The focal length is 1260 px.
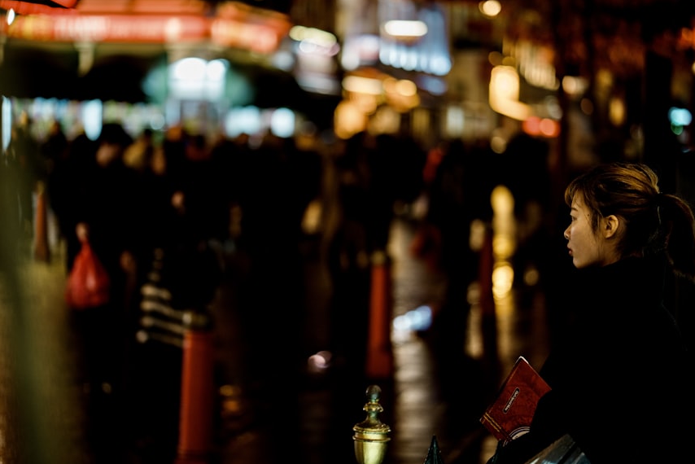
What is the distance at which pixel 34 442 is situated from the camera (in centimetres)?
715

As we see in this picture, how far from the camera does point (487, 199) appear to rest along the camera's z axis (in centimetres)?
1548

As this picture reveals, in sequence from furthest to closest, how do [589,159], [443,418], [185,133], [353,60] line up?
[353,60]
[589,159]
[185,133]
[443,418]

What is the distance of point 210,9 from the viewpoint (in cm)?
3032

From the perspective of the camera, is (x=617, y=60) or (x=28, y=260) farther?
(x=617, y=60)

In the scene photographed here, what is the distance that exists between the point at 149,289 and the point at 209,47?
22.6 metres

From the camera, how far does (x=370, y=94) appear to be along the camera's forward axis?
46281mm

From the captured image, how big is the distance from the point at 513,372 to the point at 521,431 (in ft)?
0.61

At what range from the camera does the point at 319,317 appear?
47.2 ft

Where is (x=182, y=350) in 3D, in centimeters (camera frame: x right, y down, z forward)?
(-120, 86, 915)

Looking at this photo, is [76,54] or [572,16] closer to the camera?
[572,16]

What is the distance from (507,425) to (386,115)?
4411 cm

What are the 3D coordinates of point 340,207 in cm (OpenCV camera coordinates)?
(-8, -29, 1540)

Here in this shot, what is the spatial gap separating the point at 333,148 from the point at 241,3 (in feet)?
44.4

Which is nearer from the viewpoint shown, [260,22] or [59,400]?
[59,400]

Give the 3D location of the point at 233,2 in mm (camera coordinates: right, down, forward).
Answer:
(-2832, -5675, 30993)

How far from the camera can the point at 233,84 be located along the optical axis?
29.4 metres

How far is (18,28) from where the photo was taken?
817 centimetres

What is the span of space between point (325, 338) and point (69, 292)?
11.8 feet

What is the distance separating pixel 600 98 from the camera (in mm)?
33327

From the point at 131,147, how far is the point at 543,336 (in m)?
6.05

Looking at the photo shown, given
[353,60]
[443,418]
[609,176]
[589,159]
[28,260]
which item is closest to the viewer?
[609,176]

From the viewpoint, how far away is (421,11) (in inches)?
2009
